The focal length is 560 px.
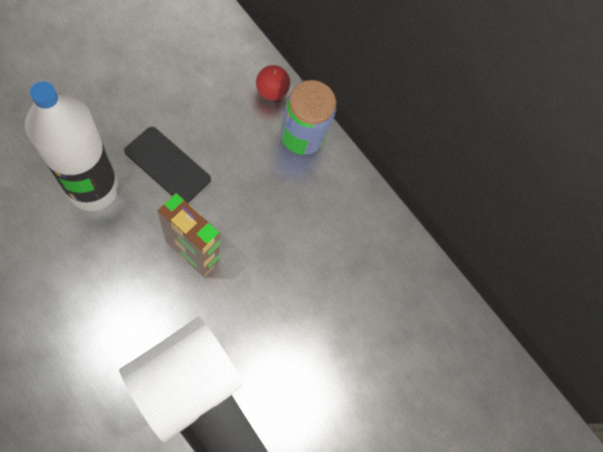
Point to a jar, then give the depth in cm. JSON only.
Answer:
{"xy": [307, 117], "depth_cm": 94.8}

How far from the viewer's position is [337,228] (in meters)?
1.031

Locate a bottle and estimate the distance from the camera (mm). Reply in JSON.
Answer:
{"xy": [71, 147], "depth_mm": 760}

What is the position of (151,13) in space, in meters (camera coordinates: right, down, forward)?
(-0.299, -0.423, 1.120)

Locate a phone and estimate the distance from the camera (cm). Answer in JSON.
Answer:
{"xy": [167, 164], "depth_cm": 101.4}

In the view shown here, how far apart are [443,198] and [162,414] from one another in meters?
1.106

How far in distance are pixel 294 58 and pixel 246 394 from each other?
3.541 ft

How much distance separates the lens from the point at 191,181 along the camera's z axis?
1.011m

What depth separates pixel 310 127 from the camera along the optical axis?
0.965 metres

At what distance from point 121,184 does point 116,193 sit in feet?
0.073

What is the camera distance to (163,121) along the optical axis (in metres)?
1.049

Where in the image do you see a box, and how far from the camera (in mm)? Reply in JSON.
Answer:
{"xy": [189, 234], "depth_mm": 817}

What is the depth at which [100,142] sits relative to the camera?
0.836 m

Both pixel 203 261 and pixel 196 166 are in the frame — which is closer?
pixel 203 261

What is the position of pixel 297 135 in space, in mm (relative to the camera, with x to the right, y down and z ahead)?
(-8, -161, 999)

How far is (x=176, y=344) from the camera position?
1.625 feet

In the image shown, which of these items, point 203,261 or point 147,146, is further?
point 147,146

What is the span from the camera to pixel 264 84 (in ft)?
3.436

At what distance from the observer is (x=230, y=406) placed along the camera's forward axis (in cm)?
53.0

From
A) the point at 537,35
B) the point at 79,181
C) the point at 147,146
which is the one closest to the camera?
the point at 79,181

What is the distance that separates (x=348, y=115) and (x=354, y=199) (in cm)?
60.7
